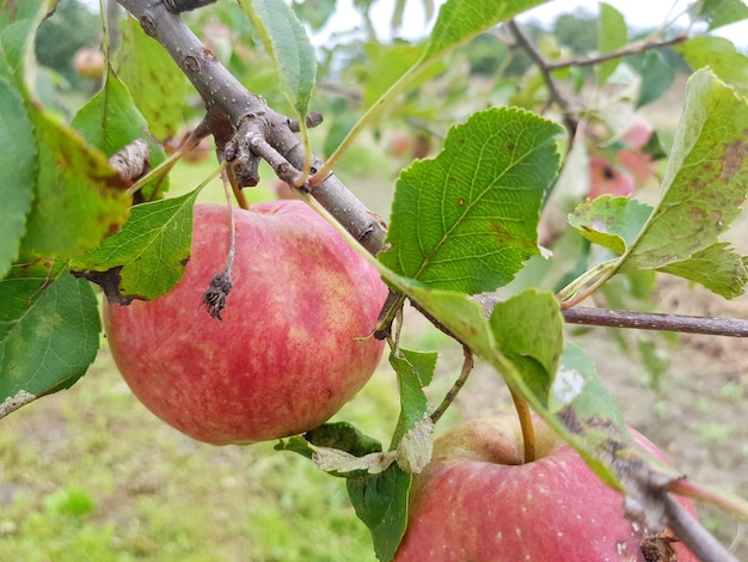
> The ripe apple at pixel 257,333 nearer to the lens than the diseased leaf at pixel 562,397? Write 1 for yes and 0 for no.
0
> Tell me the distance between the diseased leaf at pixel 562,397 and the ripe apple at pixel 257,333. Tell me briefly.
Roughly 11.0cm.
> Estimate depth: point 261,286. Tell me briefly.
I'd say 32.8cm.
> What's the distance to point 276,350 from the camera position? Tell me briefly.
Looks like 32.8cm.
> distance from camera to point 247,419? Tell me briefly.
Point 247,419 sits about 33.7cm away.
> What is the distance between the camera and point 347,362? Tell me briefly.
Close to 33.9cm.
